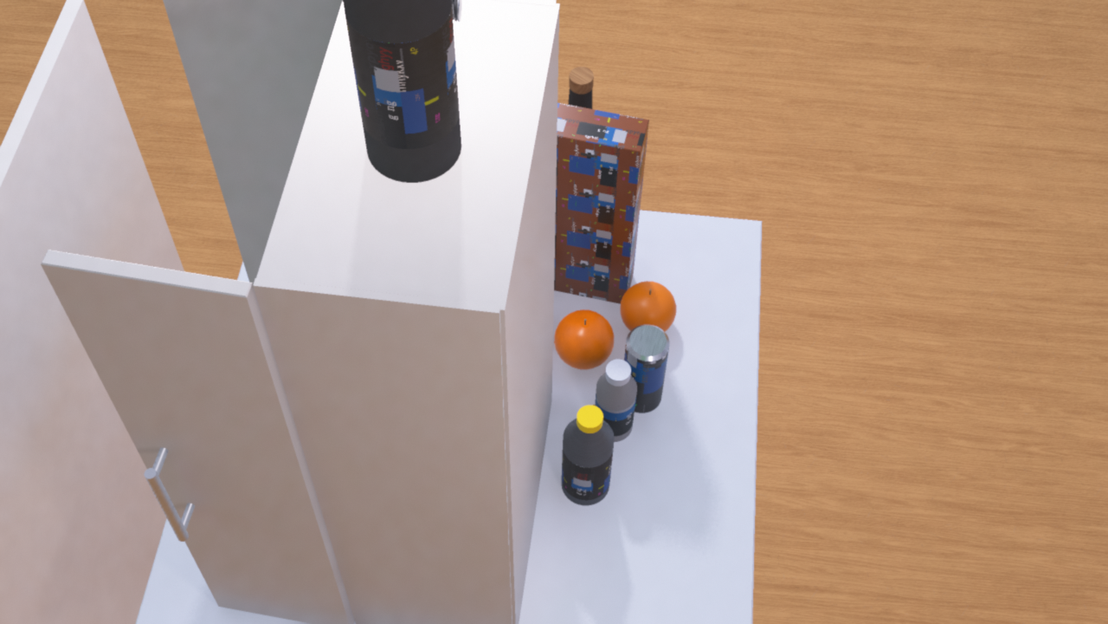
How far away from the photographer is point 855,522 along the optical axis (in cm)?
235.2

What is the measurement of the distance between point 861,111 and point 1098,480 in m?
0.948

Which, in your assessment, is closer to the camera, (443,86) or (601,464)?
(443,86)

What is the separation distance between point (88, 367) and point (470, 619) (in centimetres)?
68.6

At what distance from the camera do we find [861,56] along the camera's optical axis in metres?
2.998

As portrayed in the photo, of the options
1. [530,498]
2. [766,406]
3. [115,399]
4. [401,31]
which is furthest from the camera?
[766,406]

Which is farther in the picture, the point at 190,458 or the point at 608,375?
the point at 608,375

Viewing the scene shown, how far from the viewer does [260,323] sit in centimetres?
102.4

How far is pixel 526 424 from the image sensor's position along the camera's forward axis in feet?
4.341

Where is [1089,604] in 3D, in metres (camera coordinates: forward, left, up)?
(2.270, -0.914, -0.499)

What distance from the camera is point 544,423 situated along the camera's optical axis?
1.624 m

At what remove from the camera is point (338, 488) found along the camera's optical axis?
125.3 centimetres

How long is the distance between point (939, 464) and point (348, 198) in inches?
65.80

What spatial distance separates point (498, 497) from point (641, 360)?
424 millimetres

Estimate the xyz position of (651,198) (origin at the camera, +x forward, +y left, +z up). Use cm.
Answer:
(276.0, -20.2, 23.5)

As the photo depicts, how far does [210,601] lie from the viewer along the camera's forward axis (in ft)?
5.120

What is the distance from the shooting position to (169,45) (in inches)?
117.86

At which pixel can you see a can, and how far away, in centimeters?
[647, 364], 160.7 centimeters
